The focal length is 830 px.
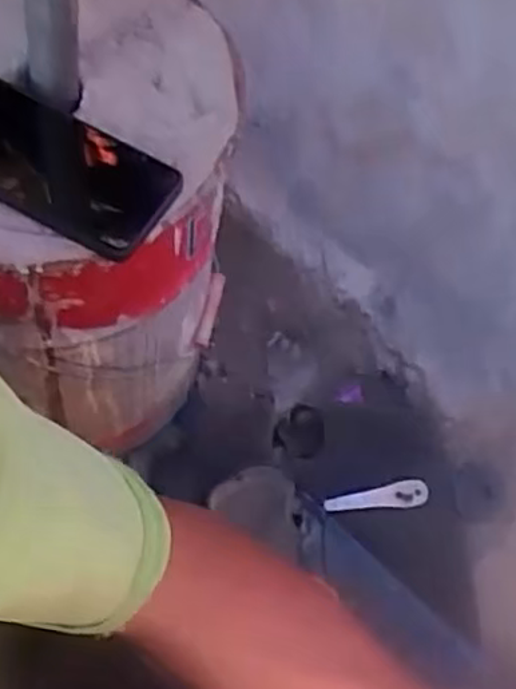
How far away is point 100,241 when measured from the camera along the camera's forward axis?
1.646 ft

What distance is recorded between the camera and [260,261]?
892 mm

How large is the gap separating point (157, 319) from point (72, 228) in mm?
131

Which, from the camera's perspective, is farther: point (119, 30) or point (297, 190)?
point (297, 190)

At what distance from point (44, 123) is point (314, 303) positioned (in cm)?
40.3

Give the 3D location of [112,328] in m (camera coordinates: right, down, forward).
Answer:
(-0.105, -0.011, 0.597)

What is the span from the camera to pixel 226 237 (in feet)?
2.950

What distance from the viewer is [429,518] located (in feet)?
2.780

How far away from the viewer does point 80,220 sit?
51.1cm

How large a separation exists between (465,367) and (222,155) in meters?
0.425

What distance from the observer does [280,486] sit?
2.618 ft

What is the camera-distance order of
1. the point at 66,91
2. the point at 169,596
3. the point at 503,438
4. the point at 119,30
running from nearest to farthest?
the point at 169,596
the point at 66,91
the point at 119,30
the point at 503,438

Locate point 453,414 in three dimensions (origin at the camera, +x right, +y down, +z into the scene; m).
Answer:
(0.199, 0.072, 0.869)

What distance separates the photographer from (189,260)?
1.980 feet

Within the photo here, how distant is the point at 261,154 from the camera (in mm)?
897

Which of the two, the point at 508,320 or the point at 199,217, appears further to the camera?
the point at 508,320

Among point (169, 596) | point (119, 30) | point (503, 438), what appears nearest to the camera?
point (169, 596)

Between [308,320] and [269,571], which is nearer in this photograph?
[269,571]

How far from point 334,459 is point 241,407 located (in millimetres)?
115

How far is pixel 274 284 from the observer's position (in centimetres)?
89.2

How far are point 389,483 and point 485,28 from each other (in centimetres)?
53.5

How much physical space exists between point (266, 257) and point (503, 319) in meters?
0.264

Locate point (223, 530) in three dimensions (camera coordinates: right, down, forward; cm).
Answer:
(-1.8, 9.9, 43.7)
